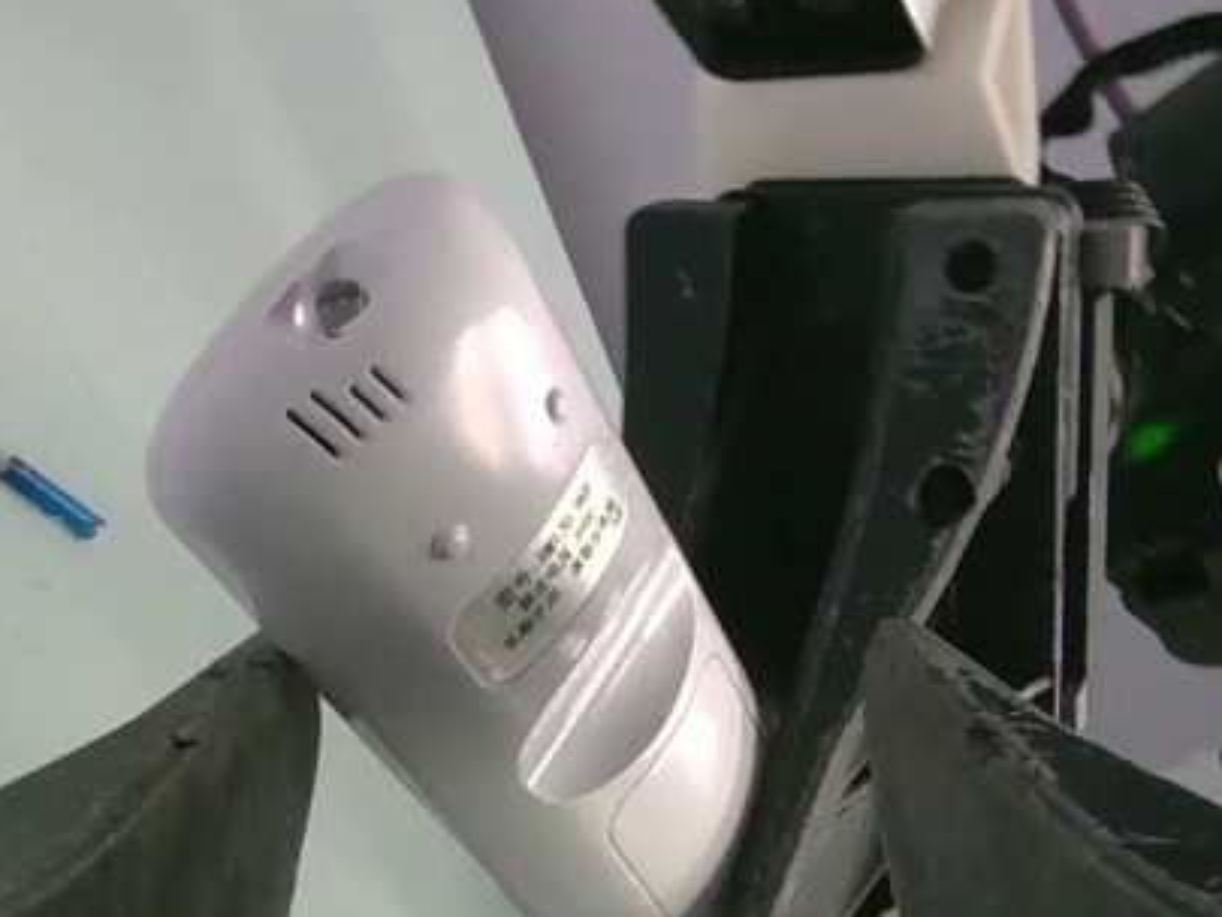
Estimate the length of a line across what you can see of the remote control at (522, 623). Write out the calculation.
Actual size ≈ 4.1 cm
Opposite edges: (377, 753), (654, 506)
Size in the image = √((654 - 377)² + (753 - 506)²) = 371 px
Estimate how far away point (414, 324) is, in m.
0.120
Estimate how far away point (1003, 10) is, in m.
0.197
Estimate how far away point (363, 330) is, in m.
0.118
